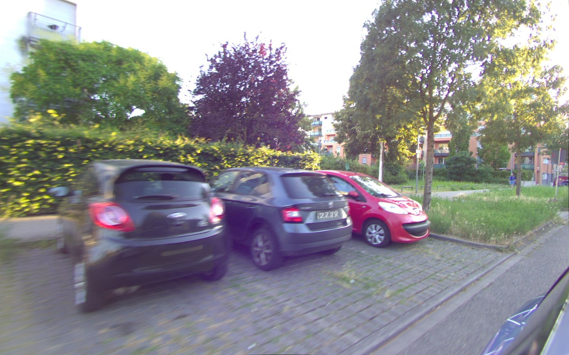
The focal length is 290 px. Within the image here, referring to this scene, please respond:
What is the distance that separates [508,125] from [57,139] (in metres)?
21.2

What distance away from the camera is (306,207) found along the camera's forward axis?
4081mm

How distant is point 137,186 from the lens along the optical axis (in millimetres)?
3175

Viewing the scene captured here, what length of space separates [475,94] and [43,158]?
10455 millimetres

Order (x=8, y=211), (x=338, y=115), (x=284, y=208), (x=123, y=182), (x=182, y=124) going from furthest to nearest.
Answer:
(x=338, y=115) → (x=182, y=124) → (x=8, y=211) → (x=284, y=208) → (x=123, y=182)

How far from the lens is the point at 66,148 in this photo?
7.31 m

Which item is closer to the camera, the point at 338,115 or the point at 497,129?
the point at 497,129

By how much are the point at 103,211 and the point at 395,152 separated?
72.8 feet

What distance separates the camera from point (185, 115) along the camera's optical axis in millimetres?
13414

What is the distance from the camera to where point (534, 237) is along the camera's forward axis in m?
7.20

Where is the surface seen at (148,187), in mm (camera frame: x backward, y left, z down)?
(-3297, 1482, 143)

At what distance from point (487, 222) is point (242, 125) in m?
10.3

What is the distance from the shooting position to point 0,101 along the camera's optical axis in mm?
12474

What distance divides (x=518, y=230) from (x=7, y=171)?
39.5 ft

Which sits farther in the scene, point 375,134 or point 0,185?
point 375,134

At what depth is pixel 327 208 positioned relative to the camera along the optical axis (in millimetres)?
4388

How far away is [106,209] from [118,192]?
0.64 ft

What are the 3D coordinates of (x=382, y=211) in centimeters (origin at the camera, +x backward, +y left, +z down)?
(-581, -202, 72)

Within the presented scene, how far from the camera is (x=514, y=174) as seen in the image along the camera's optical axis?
34.8m

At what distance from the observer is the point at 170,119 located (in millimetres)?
12536

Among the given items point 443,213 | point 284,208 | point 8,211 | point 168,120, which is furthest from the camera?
point 168,120

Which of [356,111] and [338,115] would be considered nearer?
[356,111]

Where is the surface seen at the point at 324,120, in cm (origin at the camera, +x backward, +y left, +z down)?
(-7884, -1179, -1387)
